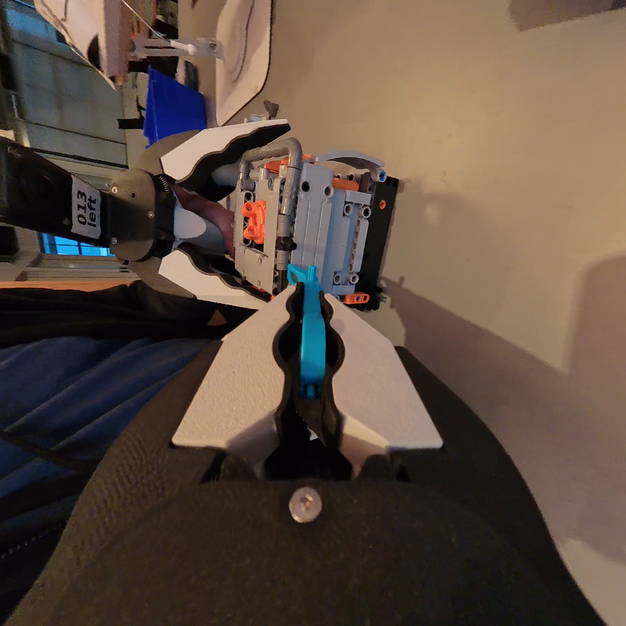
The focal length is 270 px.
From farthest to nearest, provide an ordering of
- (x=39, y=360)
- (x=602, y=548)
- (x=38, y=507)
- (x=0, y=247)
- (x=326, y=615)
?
(x=0, y=247)
(x=39, y=360)
(x=38, y=507)
(x=602, y=548)
(x=326, y=615)

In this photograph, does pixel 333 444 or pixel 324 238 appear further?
pixel 324 238

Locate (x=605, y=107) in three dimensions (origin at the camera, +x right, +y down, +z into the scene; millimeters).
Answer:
(129, -91, 124)

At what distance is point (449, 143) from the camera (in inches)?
7.08

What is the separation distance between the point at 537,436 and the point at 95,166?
6.480m

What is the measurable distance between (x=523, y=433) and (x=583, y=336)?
6.3cm

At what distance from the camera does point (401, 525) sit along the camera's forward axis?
0.047 meters

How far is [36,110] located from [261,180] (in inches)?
266.43

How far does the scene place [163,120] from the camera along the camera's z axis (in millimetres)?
539

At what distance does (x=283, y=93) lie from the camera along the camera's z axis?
0.337 meters

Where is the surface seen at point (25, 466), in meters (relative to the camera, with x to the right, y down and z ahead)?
(-0.238, 0.127, 0.221)

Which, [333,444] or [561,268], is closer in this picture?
[333,444]

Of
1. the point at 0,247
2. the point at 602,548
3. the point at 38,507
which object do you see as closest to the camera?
the point at 602,548

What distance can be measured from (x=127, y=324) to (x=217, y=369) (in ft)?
1.118

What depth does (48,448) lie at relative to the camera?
0.238m

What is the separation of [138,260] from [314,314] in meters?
0.183

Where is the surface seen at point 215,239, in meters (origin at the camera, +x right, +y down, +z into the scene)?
(-0.094, -0.071, 0.262)

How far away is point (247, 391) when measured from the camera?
2.97 inches

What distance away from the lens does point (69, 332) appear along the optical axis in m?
0.306

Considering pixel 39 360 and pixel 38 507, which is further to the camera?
pixel 39 360

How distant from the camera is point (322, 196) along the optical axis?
0.531 feet

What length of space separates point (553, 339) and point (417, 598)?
0.506ft

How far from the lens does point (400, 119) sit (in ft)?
0.682
